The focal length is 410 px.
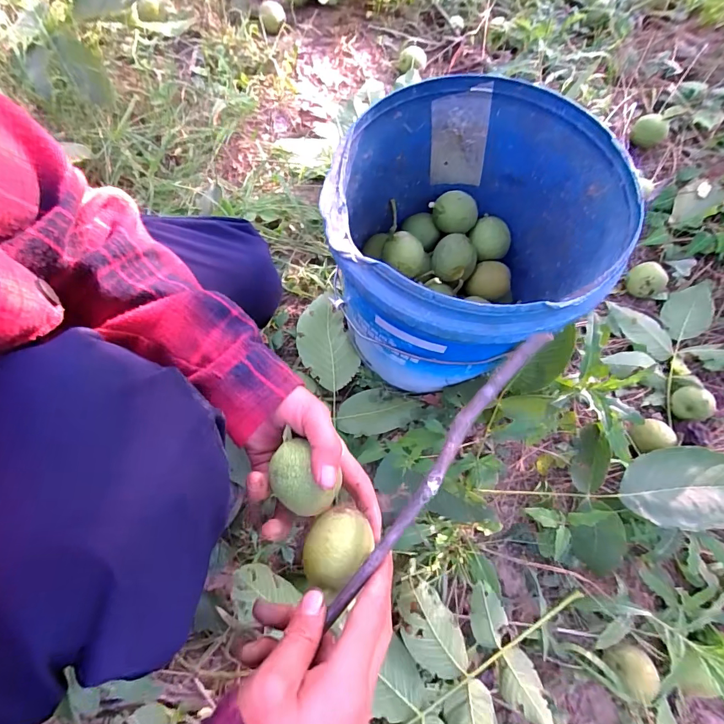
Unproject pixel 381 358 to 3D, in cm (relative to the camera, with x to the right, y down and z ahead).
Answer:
(2.3, -0.4, 48.5)

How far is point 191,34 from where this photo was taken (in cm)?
75.7

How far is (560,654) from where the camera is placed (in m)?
0.45

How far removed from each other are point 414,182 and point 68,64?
538mm

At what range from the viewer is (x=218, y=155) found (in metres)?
0.68

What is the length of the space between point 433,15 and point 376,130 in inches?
26.30

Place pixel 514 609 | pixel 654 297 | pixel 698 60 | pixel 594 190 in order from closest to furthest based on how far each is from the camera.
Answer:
pixel 594 190 < pixel 514 609 < pixel 654 297 < pixel 698 60

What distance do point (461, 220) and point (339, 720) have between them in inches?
18.30

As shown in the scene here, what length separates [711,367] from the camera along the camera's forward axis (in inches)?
21.87

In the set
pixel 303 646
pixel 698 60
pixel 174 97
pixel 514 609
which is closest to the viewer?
pixel 303 646

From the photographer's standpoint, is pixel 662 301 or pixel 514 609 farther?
pixel 662 301

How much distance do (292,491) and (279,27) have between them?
891 mm

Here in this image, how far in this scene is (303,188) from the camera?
66.7cm

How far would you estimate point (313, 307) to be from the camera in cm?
55.6

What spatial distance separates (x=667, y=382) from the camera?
56.5 centimetres

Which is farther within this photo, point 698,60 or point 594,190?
point 698,60

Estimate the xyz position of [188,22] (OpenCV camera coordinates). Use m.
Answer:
(-0.319, -0.623, 0.762)

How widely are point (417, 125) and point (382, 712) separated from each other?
59.5cm

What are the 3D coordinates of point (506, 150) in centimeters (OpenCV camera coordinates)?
(15.7, -23.0, 45.2)

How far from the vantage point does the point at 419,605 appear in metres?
0.43

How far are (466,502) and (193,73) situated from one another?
2.628ft

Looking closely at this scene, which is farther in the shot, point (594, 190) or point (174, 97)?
point (174, 97)

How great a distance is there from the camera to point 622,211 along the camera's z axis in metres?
0.37
